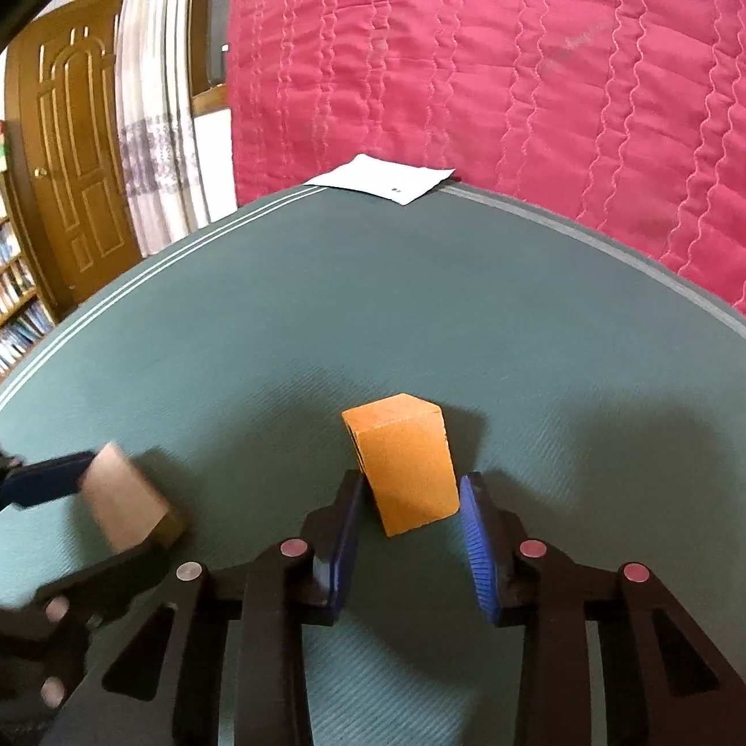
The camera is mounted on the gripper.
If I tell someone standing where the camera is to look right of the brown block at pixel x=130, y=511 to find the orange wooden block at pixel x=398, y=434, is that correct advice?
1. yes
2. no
1

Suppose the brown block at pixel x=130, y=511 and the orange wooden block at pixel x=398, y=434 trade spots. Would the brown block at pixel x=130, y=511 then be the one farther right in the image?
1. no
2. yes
2

